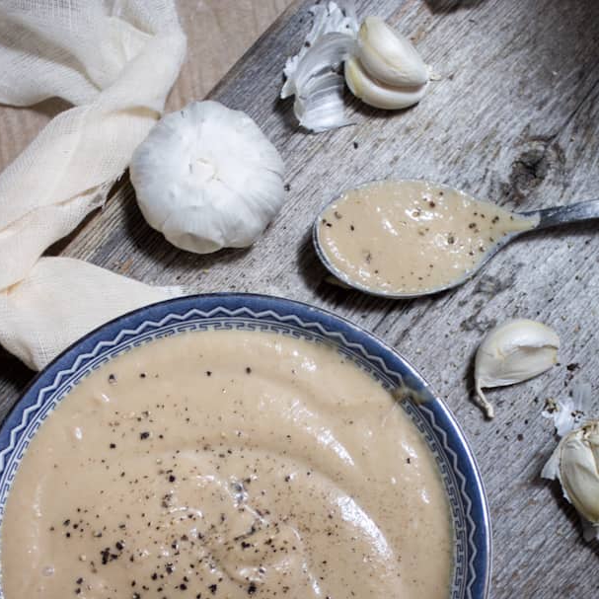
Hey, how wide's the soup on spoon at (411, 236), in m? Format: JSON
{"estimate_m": 0.036}
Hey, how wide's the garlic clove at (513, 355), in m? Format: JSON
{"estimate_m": 0.018}
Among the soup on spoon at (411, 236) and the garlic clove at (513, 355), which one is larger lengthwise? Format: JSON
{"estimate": "soup on spoon"}
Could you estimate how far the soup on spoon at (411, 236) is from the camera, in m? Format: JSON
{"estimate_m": 0.436}
